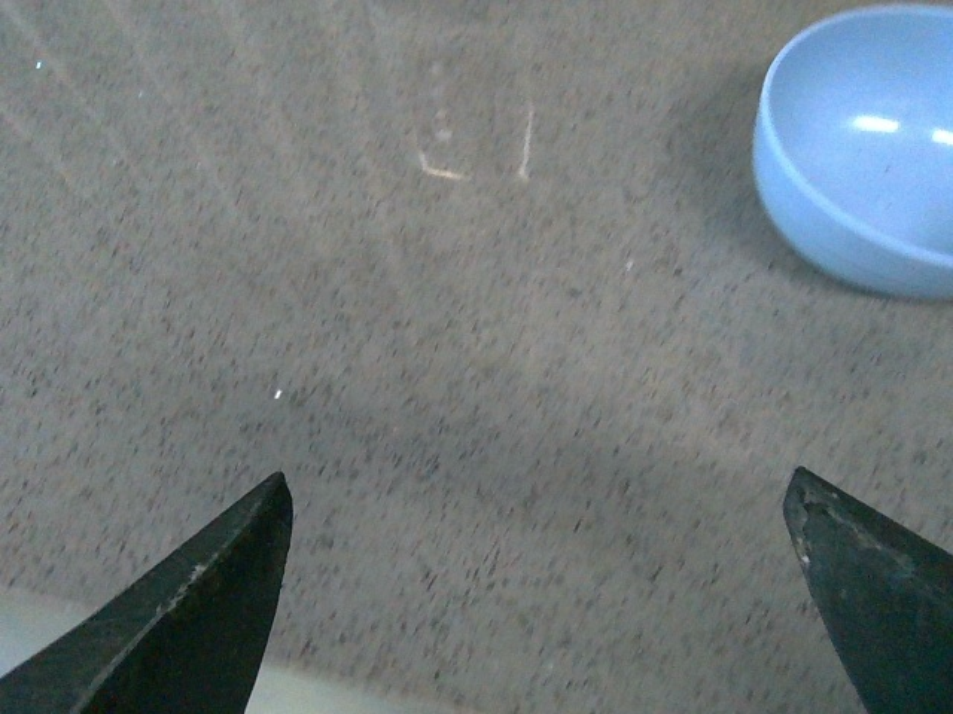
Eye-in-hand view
Prompt: Robot, is the light sky-blue round matte bowl near (855, 110) under 5 inches from your finger tips?
Response: no

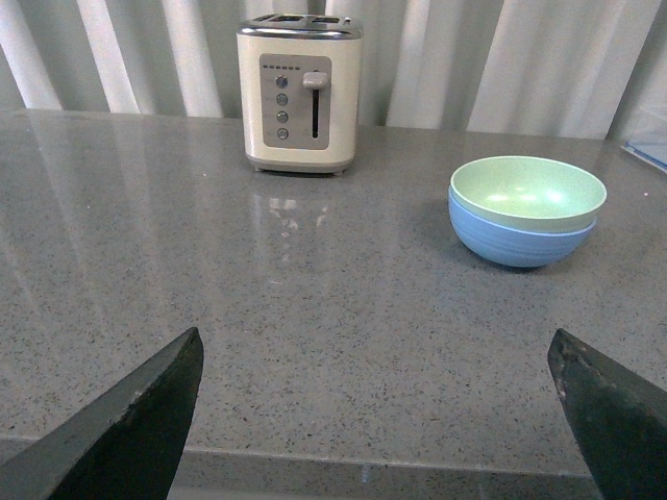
Prompt: Robot, is the green bowl near (526, 193) under 40 inches from your finger tips?
Response: yes

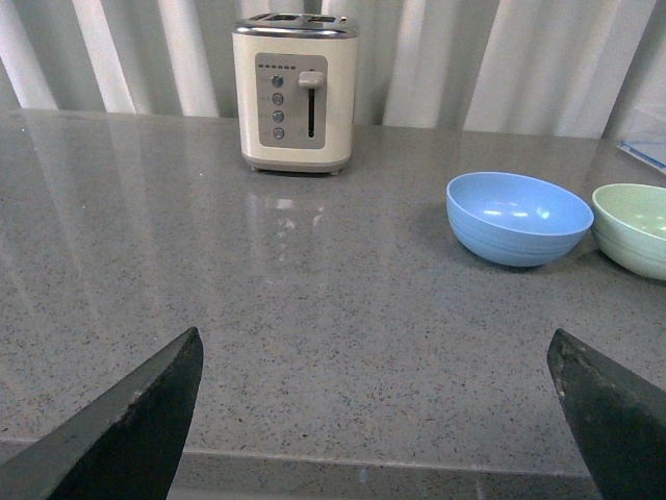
Prompt: Robot, is the cream toaster near (295, 59) under 23 inches from your finger tips?
Response: yes

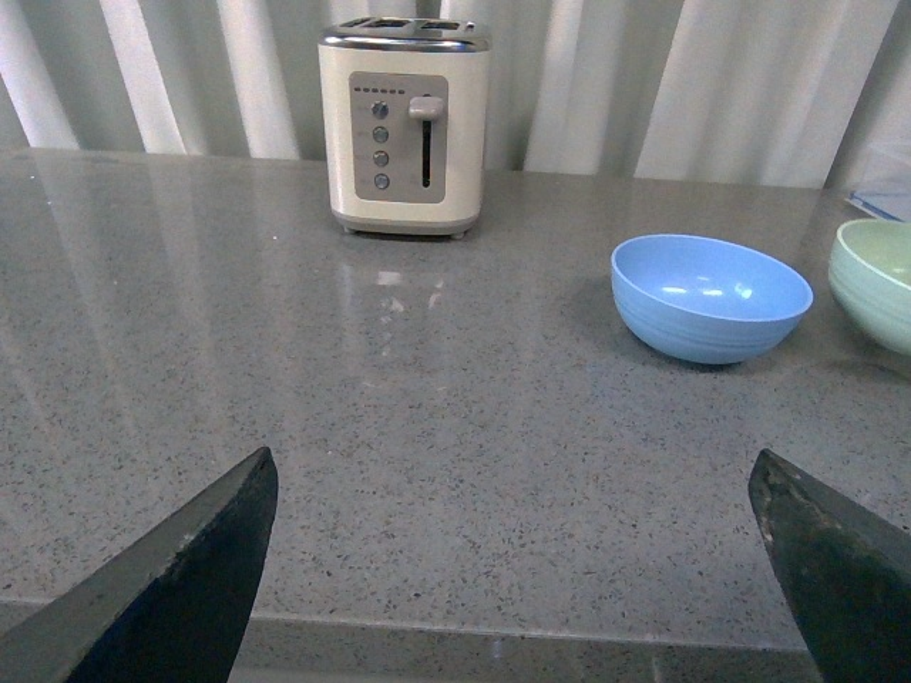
Prompt: Robot, is the cream toaster near (403, 81) under 31 inches from your finger tips?
Response: yes

